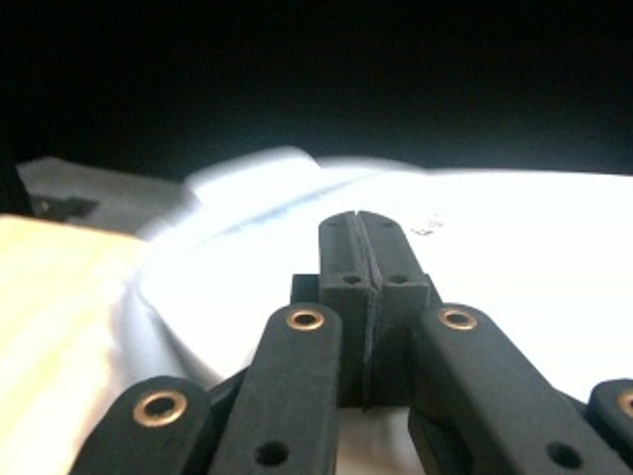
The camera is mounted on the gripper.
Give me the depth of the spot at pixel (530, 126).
~114.1 cm
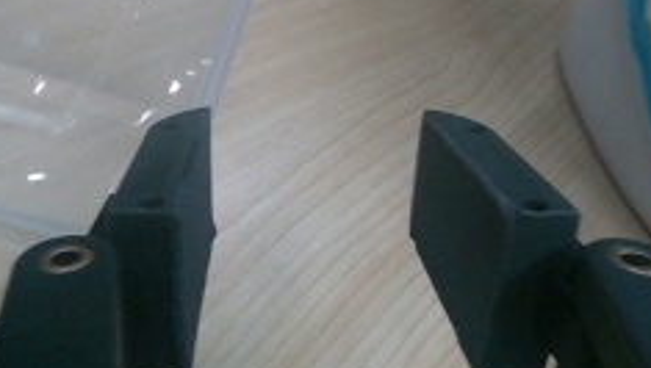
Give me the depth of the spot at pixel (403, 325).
~20.0 cm
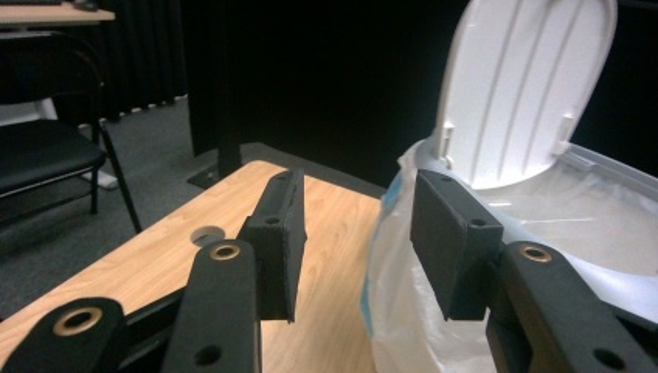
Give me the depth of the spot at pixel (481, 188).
~27.5 cm
